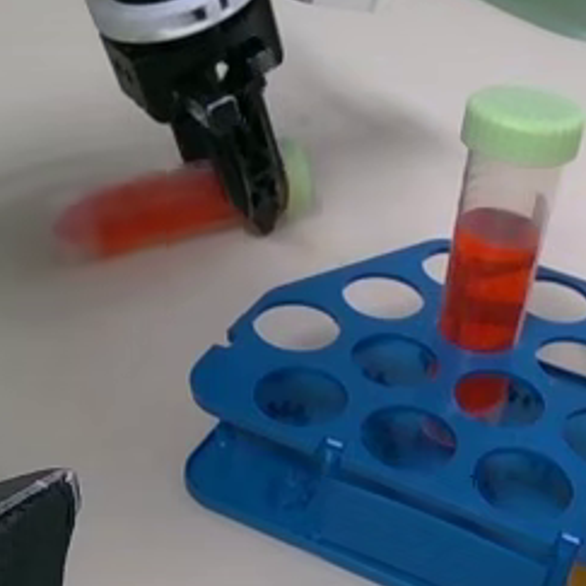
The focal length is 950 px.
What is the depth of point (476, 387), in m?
0.30
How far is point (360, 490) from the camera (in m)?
0.27
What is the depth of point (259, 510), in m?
0.29
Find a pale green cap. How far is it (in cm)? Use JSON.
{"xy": [517, 124], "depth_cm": 26.2}
